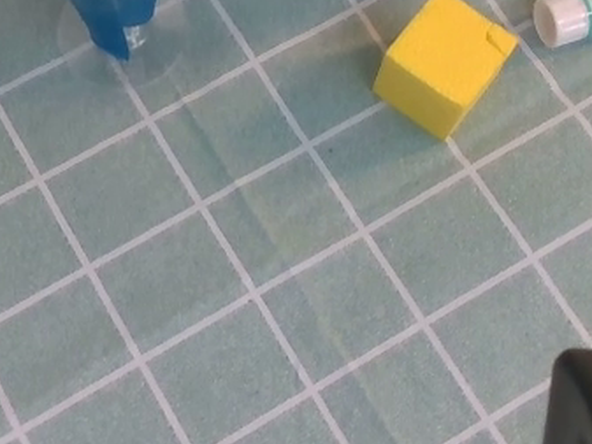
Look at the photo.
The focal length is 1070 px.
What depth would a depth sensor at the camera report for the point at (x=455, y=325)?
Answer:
About 39.6 cm.
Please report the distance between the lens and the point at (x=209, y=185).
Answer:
About 40.5 cm.
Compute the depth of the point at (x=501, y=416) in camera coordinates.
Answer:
About 38.9 cm.
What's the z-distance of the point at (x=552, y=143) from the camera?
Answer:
About 41.7 cm.
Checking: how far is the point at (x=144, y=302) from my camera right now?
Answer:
About 39.2 cm.
